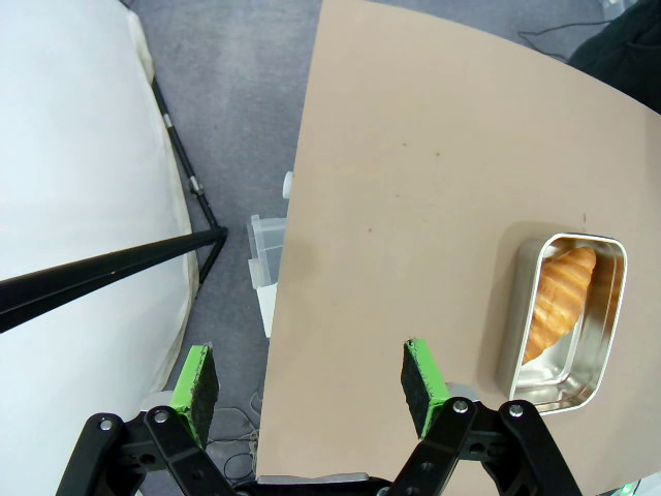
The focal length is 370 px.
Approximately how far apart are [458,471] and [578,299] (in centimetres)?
24.9

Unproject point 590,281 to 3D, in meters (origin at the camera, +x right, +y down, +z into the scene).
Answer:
(0.293, 0.032, 0.352)

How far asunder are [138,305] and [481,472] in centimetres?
77.2

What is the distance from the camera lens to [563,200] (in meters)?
0.345

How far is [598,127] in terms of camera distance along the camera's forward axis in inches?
13.26

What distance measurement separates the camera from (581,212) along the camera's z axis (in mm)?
348

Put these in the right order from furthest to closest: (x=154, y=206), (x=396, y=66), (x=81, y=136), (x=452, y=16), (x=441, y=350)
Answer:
(x=452, y=16), (x=154, y=206), (x=81, y=136), (x=441, y=350), (x=396, y=66)

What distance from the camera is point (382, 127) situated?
12.87 inches

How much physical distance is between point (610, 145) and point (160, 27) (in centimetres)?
141.6

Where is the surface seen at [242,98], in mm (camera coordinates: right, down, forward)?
(-297, -521, 1167)

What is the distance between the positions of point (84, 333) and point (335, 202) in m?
0.563

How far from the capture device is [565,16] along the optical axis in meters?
1.154

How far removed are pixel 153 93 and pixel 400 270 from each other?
46.90 inches

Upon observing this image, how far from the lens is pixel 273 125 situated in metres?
1.184

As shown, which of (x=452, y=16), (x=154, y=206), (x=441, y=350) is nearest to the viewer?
(x=441, y=350)

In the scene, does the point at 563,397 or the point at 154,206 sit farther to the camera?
the point at 154,206

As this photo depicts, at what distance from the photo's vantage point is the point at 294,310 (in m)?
0.344

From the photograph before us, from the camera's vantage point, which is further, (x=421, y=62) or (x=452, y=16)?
(x=452, y=16)

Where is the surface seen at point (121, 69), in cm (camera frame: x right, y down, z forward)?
(-62.9, -55.3, 91.1)

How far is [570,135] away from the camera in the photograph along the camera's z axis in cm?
33.6

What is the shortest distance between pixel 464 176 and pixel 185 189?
1.067m

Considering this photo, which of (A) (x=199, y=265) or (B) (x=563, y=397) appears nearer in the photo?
(B) (x=563, y=397)

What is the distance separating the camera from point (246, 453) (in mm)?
1363
